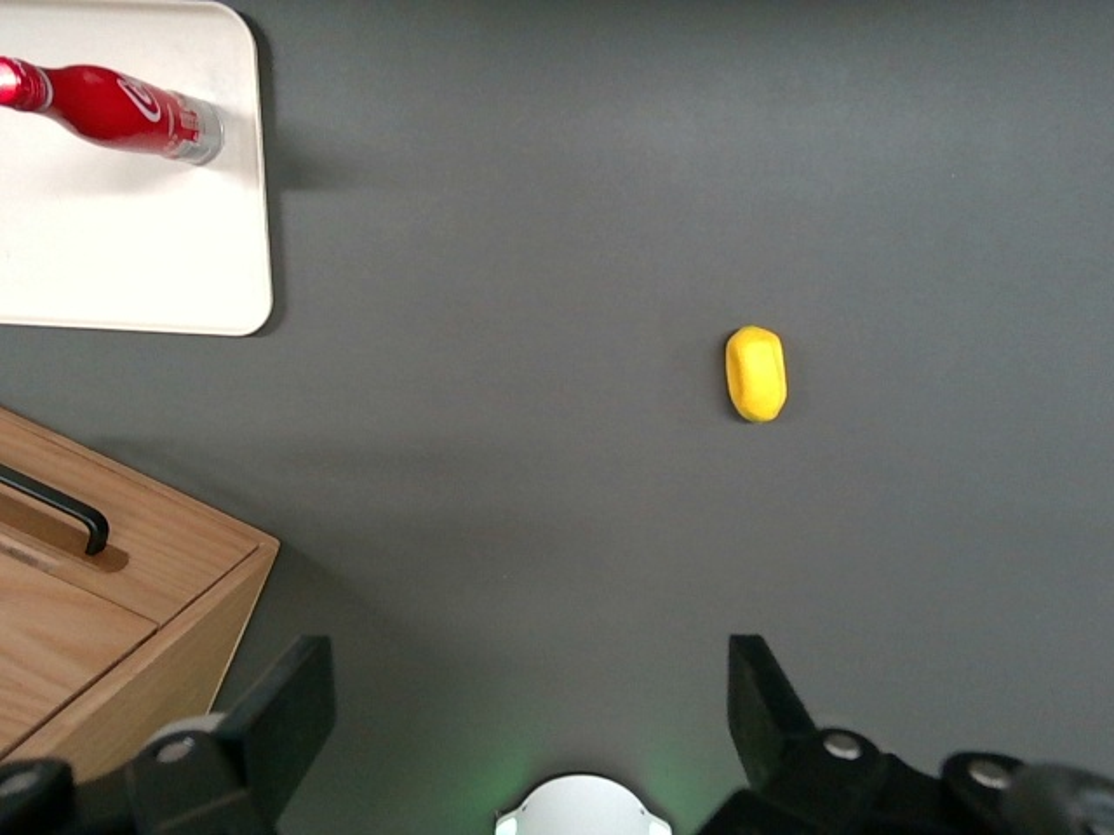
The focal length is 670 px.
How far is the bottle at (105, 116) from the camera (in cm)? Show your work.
Actual span: about 5.0 cm
Edge pixels: (96, 144), (120, 73)
Span in pixels = sqrt((120 - 96)^2 + (144 - 73)^2) = 75 px
Distance from the camera = focal length * actual span / span in pixels = 670 * 5.0 / 75 = 44.7 cm
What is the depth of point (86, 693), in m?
0.42
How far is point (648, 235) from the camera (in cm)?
56.6
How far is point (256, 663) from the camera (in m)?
0.69
